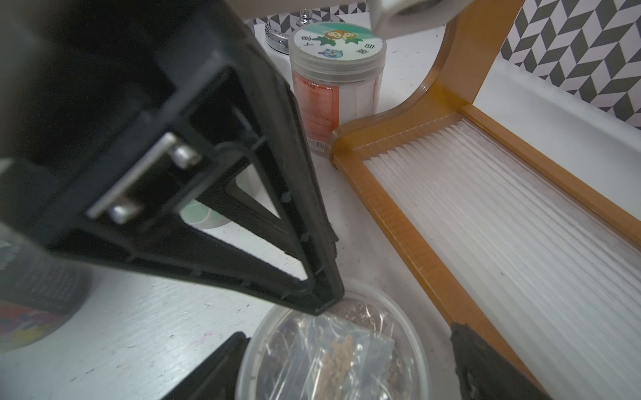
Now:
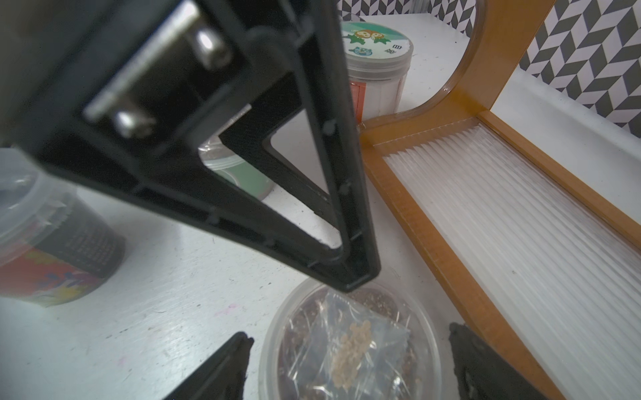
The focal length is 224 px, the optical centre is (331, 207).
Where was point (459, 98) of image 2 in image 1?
[439, 94]
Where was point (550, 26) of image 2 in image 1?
[529, 14]
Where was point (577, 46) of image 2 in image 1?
[557, 33]
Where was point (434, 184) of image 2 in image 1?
[418, 185]
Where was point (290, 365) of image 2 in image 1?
[269, 394]
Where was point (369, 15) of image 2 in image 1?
[348, 14]
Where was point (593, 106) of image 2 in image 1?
[577, 92]
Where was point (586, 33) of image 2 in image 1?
[565, 19]
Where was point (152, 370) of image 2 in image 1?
out of view
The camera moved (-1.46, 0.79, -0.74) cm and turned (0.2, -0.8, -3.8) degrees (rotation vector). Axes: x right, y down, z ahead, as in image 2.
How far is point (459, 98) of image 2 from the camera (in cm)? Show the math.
Match in image 1: (439, 94)
Lens distortion: small, but non-square pixels can throw off triangulation
Depth by eye ≈ 23.7 cm
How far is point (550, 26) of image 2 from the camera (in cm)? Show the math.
Match in image 1: (529, 14)
Lens distortion: small, but non-square pixels can throw off triangulation
Depth by eye ≈ 37.3 cm
